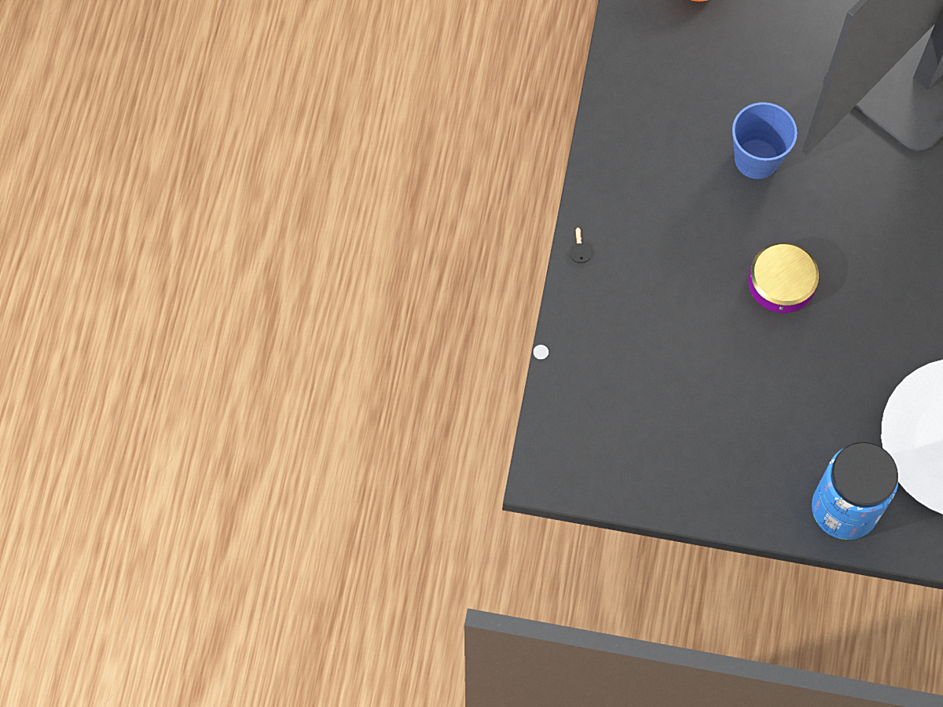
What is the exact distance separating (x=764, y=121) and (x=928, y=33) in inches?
10.77

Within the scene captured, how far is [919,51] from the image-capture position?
9.142 feet

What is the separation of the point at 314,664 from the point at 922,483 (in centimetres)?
106.2

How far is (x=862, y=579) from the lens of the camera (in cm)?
326.4

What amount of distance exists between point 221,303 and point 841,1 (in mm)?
1147

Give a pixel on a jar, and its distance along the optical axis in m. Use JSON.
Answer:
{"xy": [855, 490], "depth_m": 2.435}

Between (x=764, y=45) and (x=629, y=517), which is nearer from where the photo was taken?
(x=629, y=517)

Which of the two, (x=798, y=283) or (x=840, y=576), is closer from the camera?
(x=798, y=283)

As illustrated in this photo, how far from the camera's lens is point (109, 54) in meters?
3.588

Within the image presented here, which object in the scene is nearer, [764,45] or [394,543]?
[764,45]

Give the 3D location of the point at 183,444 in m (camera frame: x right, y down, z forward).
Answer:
(-0.454, 0.143, 3.342)

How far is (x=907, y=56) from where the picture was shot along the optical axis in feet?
9.133

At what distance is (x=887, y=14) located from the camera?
239.6 centimetres

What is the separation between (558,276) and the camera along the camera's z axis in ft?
8.804

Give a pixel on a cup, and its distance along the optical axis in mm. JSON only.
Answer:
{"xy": [762, 139], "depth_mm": 2744}

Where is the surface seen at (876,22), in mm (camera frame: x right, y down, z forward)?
(454, -371, 2379)

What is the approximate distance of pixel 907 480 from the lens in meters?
2.569

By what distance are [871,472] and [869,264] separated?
1.162 ft

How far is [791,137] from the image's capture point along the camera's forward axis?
267.9cm
